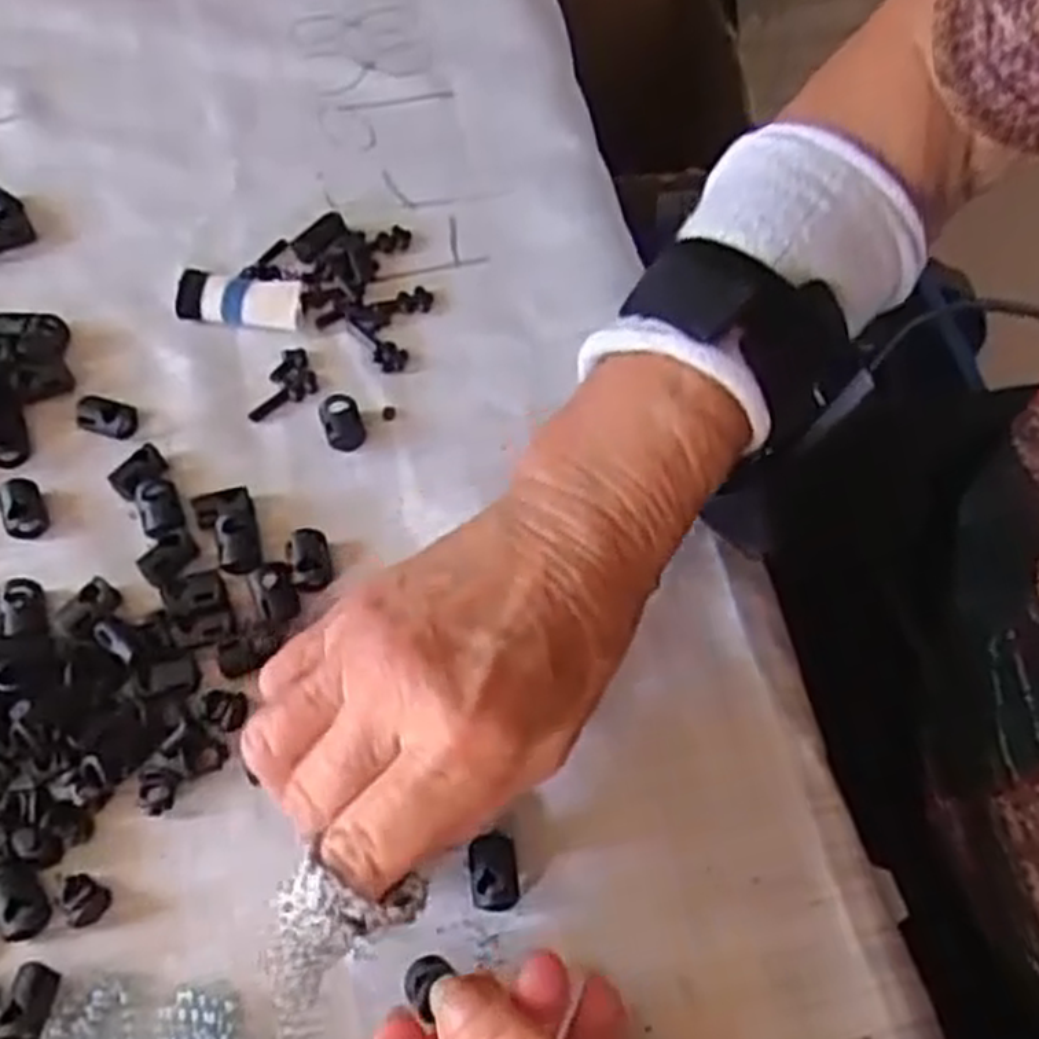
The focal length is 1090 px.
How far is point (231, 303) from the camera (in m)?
0.403
